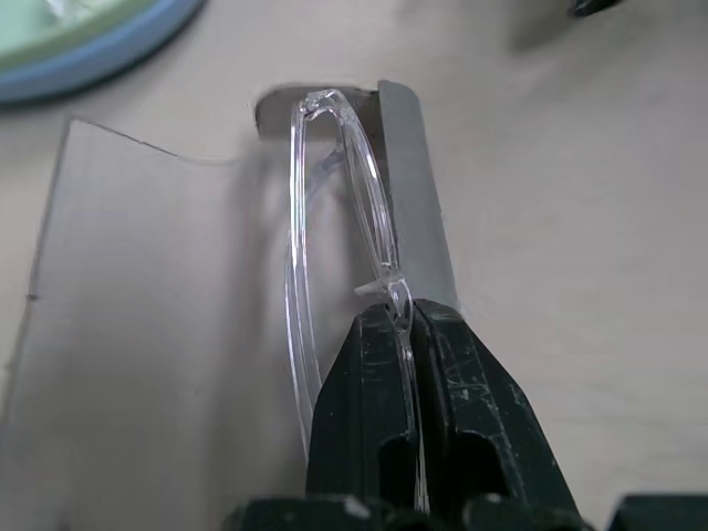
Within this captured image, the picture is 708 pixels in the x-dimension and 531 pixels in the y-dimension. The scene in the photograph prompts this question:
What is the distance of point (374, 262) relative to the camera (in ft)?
0.370

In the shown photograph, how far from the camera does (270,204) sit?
0.490 feet

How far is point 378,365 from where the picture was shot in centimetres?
7.1

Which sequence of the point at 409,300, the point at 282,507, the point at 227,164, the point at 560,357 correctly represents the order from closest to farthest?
the point at 282,507 → the point at 409,300 → the point at 560,357 → the point at 227,164

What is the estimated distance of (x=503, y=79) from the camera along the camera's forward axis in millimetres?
170

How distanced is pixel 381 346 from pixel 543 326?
0.073 m

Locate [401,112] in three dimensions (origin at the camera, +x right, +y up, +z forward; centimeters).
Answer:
(1.5, 4.9, 13.6)

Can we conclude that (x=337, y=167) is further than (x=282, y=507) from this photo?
Yes

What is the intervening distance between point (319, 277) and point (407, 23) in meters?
0.125

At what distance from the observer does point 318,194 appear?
5.40 inches

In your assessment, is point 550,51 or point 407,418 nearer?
point 407,418

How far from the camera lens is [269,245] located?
143 mm

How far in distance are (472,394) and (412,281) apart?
0.042 metres

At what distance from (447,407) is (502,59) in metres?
0.159

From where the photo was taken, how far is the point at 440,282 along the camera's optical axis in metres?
0.107

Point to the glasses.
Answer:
(332, 210)

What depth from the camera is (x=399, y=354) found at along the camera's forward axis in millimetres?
74

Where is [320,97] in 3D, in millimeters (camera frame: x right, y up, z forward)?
(-10, 52, 134)
